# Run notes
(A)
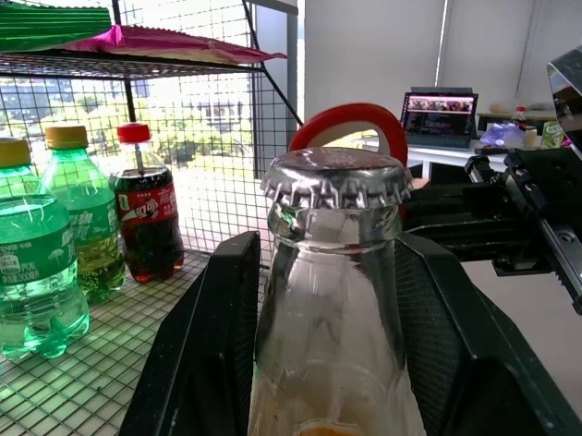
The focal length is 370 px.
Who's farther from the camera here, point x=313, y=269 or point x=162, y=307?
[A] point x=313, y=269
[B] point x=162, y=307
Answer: B
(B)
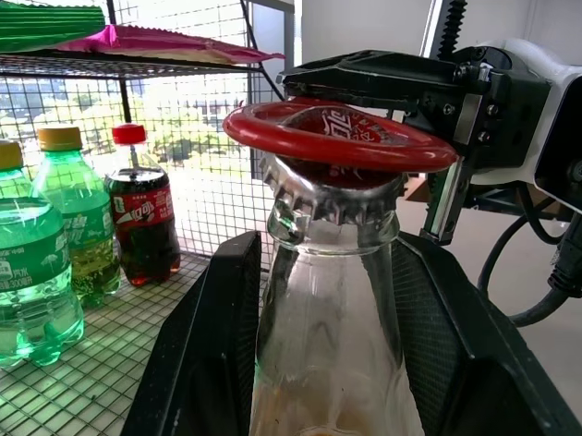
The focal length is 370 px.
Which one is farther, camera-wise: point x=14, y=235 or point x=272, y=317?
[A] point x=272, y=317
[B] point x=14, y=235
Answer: B
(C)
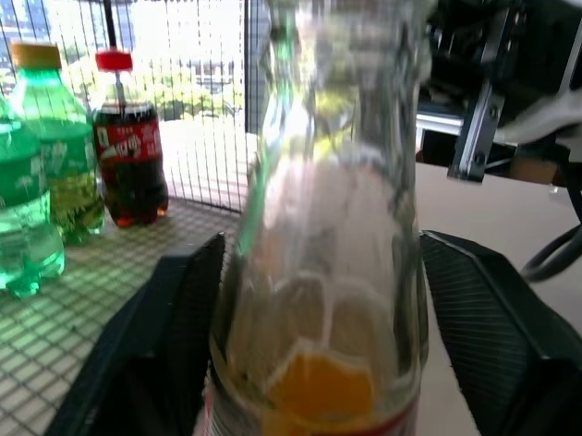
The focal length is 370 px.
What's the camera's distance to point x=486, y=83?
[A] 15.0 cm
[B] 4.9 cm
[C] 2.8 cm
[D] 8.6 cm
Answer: A
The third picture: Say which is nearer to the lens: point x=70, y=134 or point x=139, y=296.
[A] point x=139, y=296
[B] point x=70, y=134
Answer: A
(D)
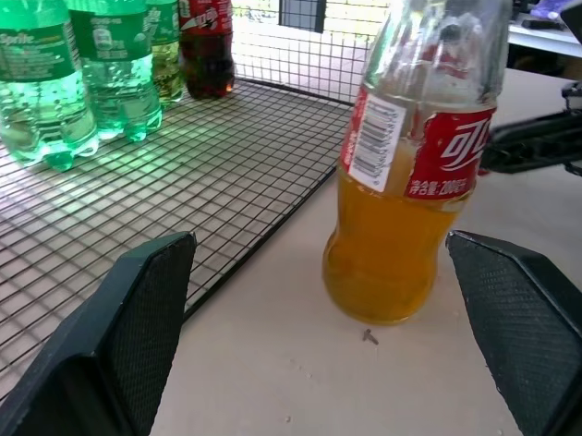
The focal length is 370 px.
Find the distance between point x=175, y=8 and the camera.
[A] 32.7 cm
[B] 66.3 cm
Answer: A
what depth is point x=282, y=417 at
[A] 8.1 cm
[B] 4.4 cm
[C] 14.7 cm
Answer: C
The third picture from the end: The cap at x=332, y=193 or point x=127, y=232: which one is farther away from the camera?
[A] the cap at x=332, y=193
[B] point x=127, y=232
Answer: B
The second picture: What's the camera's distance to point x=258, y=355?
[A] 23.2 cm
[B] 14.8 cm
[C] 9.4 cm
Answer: C
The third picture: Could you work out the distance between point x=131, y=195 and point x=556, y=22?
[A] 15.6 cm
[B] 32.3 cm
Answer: B
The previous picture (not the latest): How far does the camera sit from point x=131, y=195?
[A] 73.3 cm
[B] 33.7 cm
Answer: B
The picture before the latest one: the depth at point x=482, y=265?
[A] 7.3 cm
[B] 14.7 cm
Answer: A
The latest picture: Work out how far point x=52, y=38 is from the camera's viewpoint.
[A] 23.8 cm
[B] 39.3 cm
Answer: A
